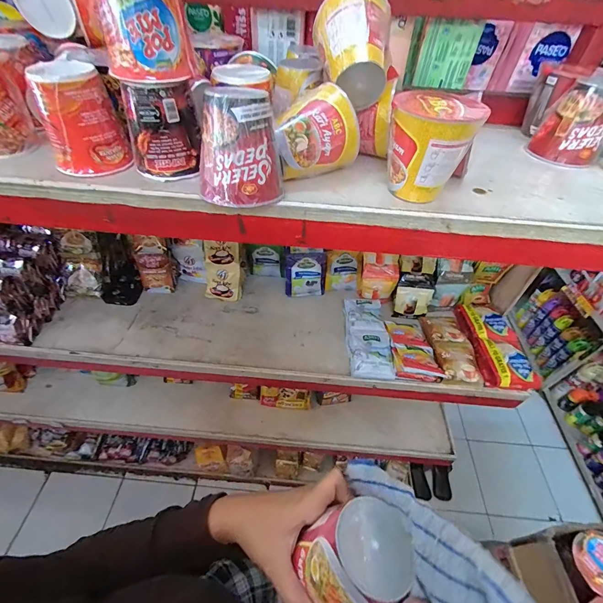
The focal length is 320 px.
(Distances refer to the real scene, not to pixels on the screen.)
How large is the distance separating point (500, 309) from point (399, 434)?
1.632 feet

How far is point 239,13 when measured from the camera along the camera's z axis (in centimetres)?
68.1

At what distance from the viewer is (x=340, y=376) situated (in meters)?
0.681

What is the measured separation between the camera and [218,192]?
1.185ft

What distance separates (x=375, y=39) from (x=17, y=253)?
84.9cm

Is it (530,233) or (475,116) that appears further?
(530,233)

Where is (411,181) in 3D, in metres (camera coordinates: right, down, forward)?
(0.138, -0.149, 0.398)

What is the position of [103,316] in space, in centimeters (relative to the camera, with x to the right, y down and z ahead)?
(-49.3, 3.8, 79.5)

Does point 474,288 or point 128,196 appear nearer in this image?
point 128,196

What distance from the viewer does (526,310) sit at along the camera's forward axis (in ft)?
6.257

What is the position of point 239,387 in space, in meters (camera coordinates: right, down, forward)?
(-0.202, 0.281, 1.039)

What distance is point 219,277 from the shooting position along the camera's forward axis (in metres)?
0.804

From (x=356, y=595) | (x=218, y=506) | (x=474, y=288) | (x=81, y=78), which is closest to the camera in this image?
(x=356, y=595)

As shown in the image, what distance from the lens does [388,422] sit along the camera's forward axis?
1032 mm

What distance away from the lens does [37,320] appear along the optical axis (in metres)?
0.756

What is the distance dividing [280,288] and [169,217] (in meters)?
0.451

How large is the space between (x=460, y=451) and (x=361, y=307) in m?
1.172

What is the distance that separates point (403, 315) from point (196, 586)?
0.656 meters

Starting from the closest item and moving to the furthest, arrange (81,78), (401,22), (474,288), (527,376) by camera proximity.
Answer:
(81,78) < (401,22) < (527,376) < (474,288)

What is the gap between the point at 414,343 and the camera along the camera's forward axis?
2.403 feet

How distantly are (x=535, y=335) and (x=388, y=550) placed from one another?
200.5 cm

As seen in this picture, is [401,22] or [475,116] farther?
[401,22]

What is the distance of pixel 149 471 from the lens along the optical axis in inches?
53.82
